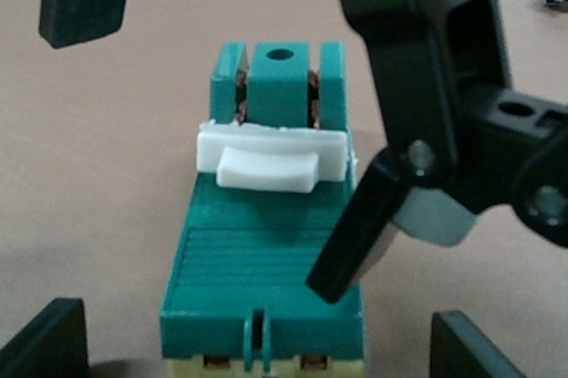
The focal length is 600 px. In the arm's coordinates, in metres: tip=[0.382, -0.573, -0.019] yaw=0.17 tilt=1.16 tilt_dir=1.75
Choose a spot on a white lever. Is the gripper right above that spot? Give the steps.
White lever: at (267, 164)
Spot straight below the gripper: (263, 331)
Offset right in the image ≈ 0.003 m
Offset up in the image ≈ 0.002 m
Image right, in the arm's axes = (cos(yaw), sin(yaw)) = (cos(0.17), sin(0.17)) = (0.986, 0.169)
Image up, in the arm's axes = (-sin(yaw), cos(yaw)) = (-0.169, 0.986)
Move = offset right · image right + offset up · image up = 0.003 · (0.986, 0.169) + 0.002 · (-0.169, 0.986) = (0.003, 0.002) m
Goal = tip + move = (0.382, -0.573) + (0.003, 0.002) = (0.385, -0.571) m
Distance to move = √(0.003² + 0.002²) = 0.004 m
Lined up (within 0.02 m)? 0.004 < 0.02, so yes
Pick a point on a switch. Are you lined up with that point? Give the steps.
Switch: at (262, 262)
Spot straight below the gripper: (263, 331)
Offset right in the image ≈ 0.003 m
Offset up in the image ≈ -0.015 m (measured in the arm's xy plane; from this camera angle, the point appears above the landing spot)
Image right, in the arm's axes = (cos(yaw), sin(yaw)) = (cos(0.17), sin(0.17)) = (0.986, 0.169)
Image up, in the arm's axes = (-sin(yaw), cos(yaw)) = (-0.169, 0.986)
Move = offset right · image right + offset up · image up = 0.003 · (0.986, 0.169) + (-0.015) · (-0.169, 0.986) = (0.005, -0.014) m
Goal = tip + move = (0.382, -0.573) + (0.005, -0.014) = (0.387, -0.587) m
Distance to move = √(0.005² + (-0.014)²) = 0.015 m
Lined up (within 0.02 m)? 0.015 < 0.02, so yes
